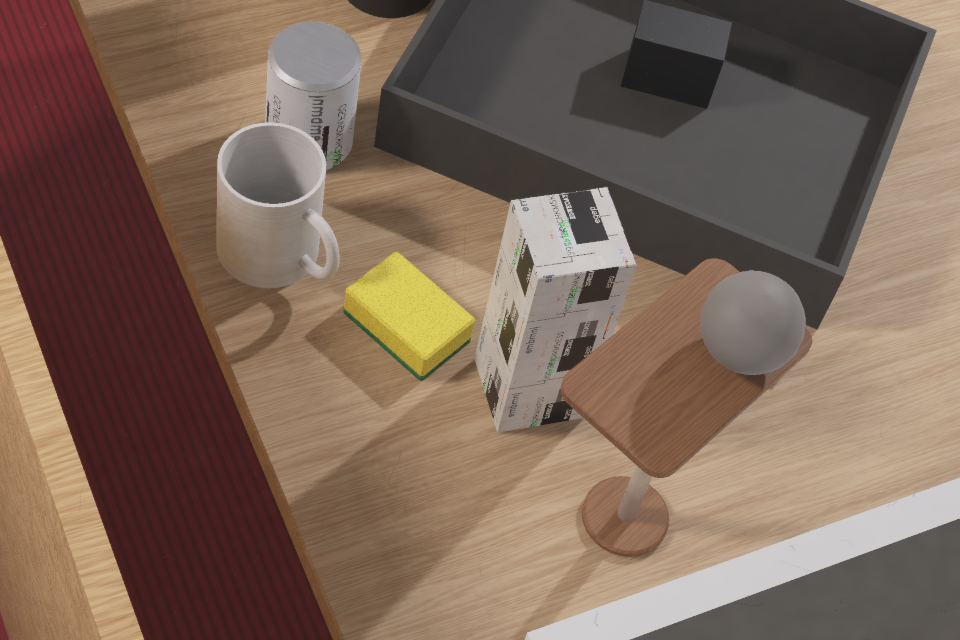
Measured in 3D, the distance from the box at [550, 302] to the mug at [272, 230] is 0.25 m.
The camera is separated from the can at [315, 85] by 1.41 m.
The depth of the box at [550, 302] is 1.24 m.
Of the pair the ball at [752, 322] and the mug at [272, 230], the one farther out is the mug.
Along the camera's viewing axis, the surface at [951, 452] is 1.42 m out.
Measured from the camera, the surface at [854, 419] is 1.43 m away.
